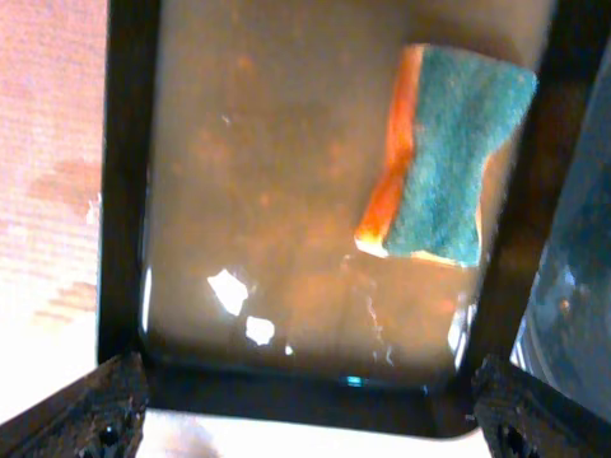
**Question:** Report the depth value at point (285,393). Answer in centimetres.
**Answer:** I'd say 21.6 centimetres.

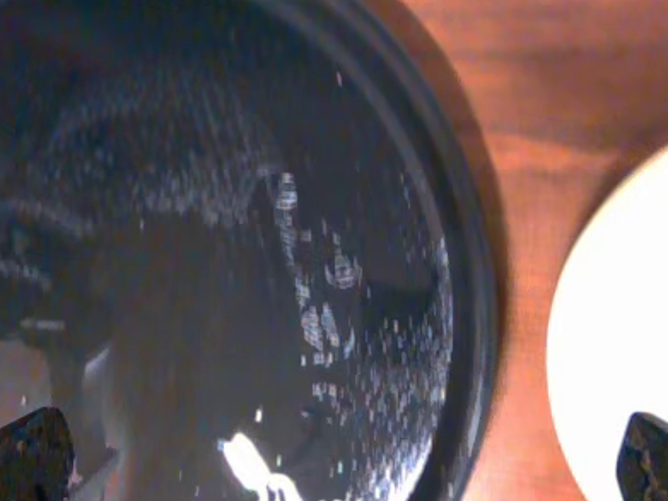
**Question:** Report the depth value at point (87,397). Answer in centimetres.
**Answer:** I'd say 26.0 centimetres.

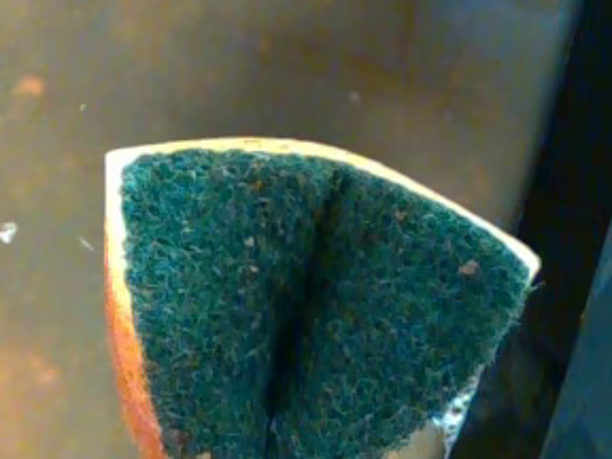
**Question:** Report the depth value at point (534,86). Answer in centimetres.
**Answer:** I'd say 17.9 centimetres.

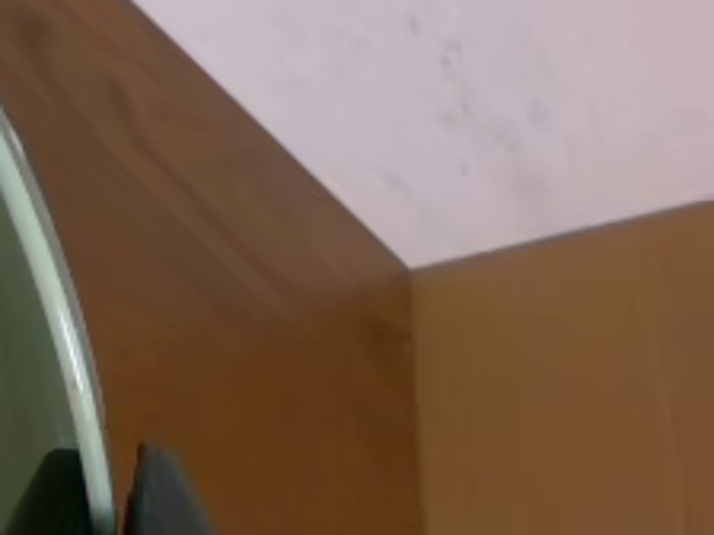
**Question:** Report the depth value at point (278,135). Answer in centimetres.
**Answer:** I'd say 72.9 centimetres.

